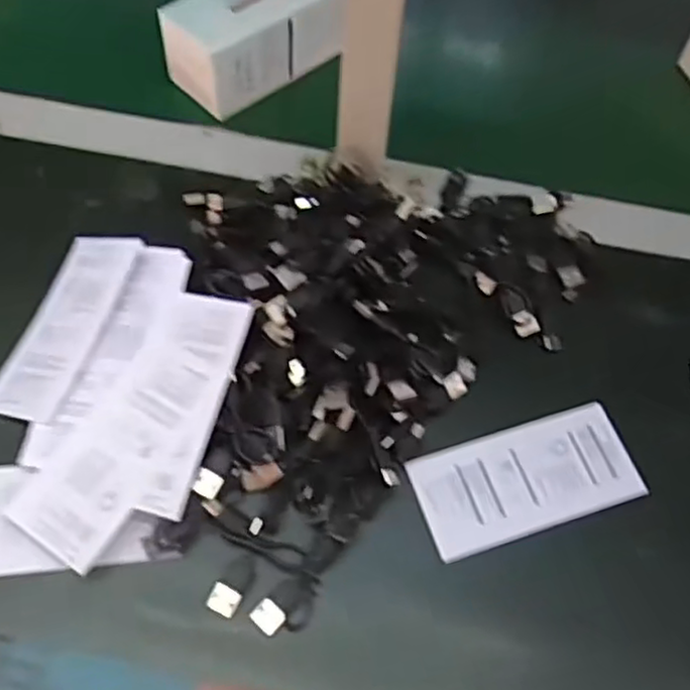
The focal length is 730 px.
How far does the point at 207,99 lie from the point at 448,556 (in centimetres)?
35.5

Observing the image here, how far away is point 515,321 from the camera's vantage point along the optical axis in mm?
430

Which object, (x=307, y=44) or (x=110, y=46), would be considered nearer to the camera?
(x=307, y=44)

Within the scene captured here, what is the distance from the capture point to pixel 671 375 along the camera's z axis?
432mm

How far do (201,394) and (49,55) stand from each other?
46.4cm

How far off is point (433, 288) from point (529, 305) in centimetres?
5.8

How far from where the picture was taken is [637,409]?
0.424 meters

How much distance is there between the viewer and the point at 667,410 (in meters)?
0.422

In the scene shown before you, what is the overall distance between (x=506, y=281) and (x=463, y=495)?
0.134 meters

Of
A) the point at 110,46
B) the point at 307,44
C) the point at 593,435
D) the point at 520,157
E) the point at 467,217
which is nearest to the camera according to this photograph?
the point at 593,435

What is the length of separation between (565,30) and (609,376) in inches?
38.43

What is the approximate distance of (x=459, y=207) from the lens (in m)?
0.480

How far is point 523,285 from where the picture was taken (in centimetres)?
43.7

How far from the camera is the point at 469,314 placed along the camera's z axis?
439 mm

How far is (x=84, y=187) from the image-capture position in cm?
49.1

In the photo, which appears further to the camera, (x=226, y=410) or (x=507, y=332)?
(x=507, y=332)

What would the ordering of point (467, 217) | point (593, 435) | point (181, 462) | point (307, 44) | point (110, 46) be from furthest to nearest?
1. point (110, 46)
2. point (307, 44)
3. point (467, 217)
4. point (593, 435)
5. point (181, 462)

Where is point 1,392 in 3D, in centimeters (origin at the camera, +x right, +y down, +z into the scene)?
(-19.2, 2.7, 40.7)

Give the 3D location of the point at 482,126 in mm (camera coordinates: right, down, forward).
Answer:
(266, -421, 1408)

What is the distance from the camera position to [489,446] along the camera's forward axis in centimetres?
40.5

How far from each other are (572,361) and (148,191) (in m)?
0.294

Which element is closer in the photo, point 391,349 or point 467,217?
point 391,349

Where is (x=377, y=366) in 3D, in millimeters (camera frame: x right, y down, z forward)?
(18, 12, 390)
